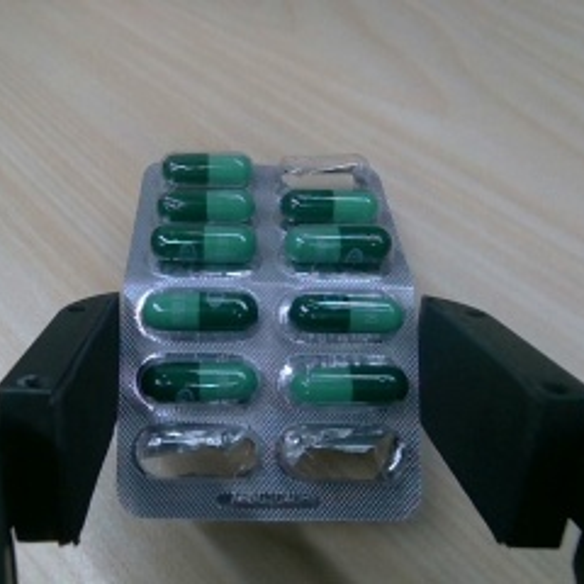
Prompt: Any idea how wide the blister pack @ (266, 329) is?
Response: 4.8 cm

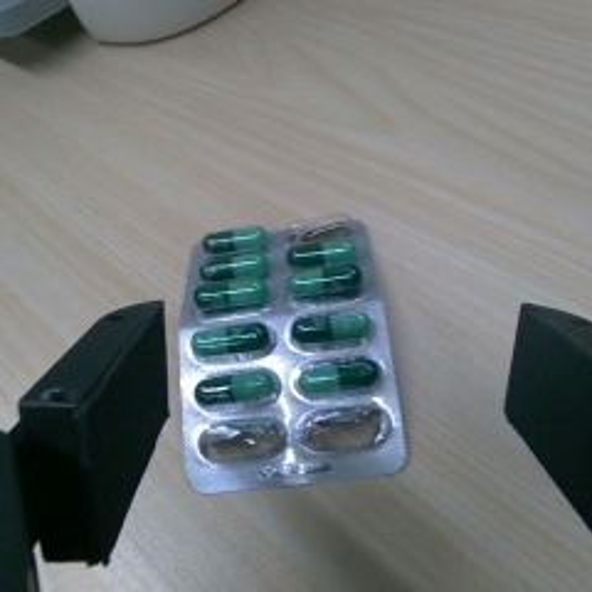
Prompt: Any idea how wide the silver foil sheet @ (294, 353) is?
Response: 5.6 cm

